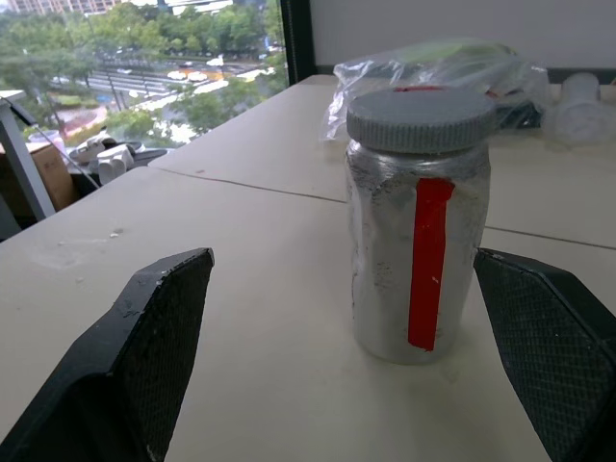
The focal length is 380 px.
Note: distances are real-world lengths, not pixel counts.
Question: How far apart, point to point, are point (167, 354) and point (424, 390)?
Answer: ~0.096 m

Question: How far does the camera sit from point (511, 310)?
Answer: ~0.084 m

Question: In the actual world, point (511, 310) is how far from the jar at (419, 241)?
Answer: ~0.031 m

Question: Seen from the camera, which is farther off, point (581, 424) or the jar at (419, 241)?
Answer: The jar at (419, 241)

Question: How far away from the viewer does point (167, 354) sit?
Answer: ~0.071 m

